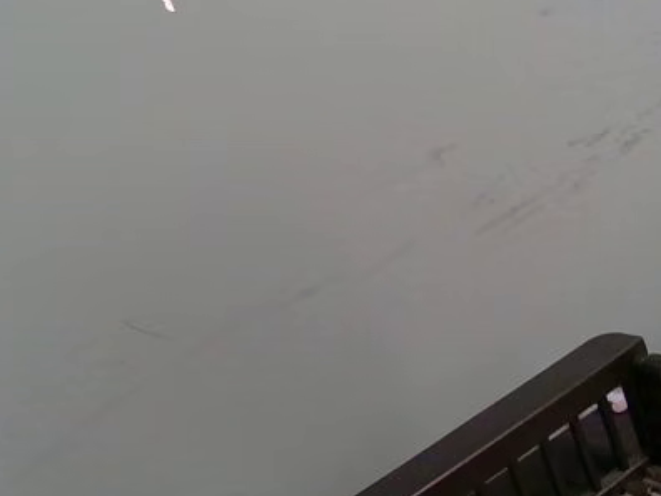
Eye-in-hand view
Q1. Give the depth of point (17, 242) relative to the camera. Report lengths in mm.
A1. 387 mm

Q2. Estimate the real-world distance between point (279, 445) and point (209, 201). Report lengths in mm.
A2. 186 mm

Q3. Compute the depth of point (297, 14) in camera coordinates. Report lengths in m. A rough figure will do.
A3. 0.39 m

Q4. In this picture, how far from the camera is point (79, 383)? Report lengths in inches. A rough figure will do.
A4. 16 in

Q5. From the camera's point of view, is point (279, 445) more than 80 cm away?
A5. no

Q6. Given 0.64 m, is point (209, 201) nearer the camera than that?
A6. yes

